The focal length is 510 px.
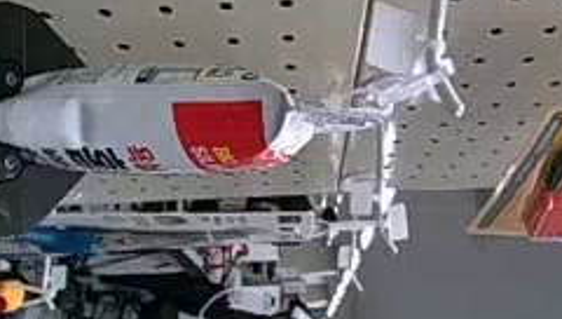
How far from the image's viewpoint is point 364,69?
0.294m

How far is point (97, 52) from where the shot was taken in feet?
0.901

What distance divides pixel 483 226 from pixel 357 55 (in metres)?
0.128

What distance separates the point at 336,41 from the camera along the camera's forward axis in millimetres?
267

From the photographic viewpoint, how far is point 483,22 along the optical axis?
0.833ft

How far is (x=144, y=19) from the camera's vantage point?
248 millimetres

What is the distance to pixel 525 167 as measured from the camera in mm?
252

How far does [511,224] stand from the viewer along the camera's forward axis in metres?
0.302

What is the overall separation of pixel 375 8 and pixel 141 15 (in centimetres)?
15.1

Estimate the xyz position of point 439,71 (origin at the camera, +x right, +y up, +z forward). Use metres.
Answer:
(0.041, 0.023, 0.129)

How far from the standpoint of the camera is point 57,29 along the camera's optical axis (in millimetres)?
255

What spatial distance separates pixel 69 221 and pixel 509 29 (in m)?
0.259

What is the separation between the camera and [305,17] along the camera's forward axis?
24.8 centimetres

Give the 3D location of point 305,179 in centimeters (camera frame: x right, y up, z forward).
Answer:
(2.3, -1.8, 47.0)

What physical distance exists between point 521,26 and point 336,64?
3.97 inches

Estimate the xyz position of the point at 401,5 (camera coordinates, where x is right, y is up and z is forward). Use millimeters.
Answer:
(59, 75, 241)

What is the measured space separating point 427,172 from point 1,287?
1.267ft
